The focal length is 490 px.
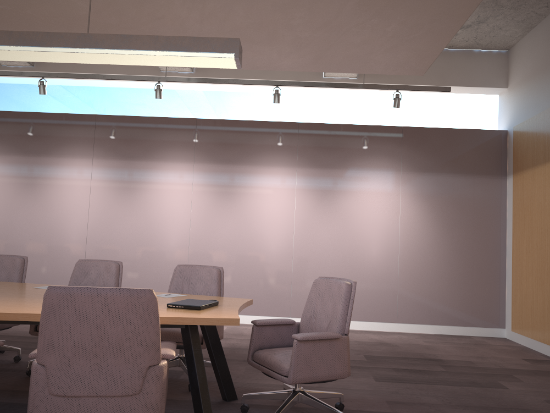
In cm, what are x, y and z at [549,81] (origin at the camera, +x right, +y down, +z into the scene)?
(345, -157, 615)

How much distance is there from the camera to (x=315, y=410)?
11.5ft

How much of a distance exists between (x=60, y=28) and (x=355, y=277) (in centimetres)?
493

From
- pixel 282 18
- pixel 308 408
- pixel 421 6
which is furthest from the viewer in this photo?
pixel 282 18

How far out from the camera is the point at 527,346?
6.39m

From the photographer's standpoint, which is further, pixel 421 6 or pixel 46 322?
pixel 421 6

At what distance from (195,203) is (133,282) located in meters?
1.49

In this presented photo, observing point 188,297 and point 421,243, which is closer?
point 188,297

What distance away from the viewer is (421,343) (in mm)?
6291

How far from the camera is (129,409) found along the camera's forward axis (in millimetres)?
2143

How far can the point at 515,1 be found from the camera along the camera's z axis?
596 centimetres

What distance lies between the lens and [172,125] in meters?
7.43

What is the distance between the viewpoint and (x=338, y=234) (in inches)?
284

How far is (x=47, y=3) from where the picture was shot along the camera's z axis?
13.4ft

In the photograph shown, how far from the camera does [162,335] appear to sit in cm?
394

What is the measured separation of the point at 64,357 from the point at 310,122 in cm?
612

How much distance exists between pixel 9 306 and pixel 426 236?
19.0 ft

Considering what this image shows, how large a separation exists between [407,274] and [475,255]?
102 centimetres

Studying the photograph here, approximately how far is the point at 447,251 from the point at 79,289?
611 cm

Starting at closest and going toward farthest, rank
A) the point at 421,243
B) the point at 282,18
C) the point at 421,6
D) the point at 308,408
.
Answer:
the point at 308,408
the point at 421,6
the point at 282,18
the point at 421,243

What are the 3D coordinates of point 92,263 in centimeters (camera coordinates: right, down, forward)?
(-172, 54, 458)

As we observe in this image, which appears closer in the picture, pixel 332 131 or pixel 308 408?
pixel 308 408

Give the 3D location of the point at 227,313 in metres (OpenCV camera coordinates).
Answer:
(-0.28, 0.64, 2.89)
